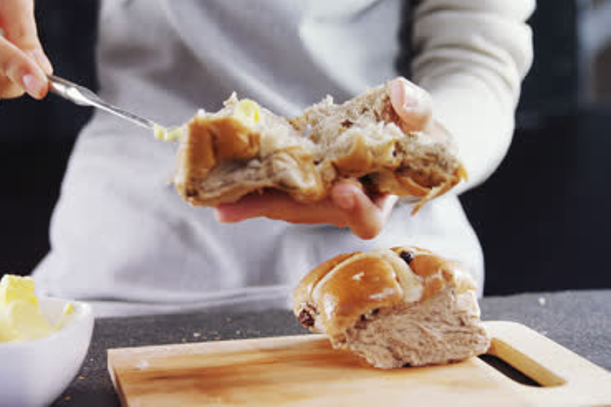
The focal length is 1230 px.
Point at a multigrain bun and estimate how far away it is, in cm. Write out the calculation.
Pixel: (312, 153)
Edge pixels: (179, 153), (454, 153)
Apparent span = 454 − 179 = 275 px
Actual span ≈ 14.0 cm
Distance = focal length × actual span / apparent span = 1230 × 14.0 / 275 = 62.6 cm
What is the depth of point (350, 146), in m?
0.63
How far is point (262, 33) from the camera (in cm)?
87.1
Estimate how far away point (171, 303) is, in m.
0.86
